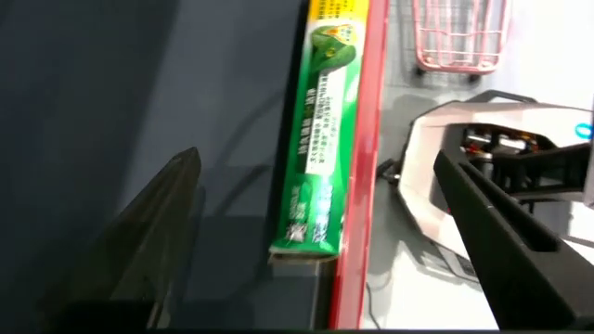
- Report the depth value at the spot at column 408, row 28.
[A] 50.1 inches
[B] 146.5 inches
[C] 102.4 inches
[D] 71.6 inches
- [A] 50.1 inches
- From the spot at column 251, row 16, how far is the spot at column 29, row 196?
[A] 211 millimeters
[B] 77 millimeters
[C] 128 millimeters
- [A] 211 millimeters
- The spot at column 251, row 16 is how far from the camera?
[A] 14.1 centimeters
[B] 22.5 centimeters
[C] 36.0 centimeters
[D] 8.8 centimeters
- [B] 22.5 centimeters
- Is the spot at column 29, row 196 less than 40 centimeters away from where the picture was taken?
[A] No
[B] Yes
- [B] Yes
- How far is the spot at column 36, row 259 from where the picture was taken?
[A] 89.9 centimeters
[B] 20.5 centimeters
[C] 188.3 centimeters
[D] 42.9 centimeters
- [B] 20.5 centimeters
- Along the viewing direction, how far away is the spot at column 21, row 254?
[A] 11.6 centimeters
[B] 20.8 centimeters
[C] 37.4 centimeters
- [B] 20.8 centimeters
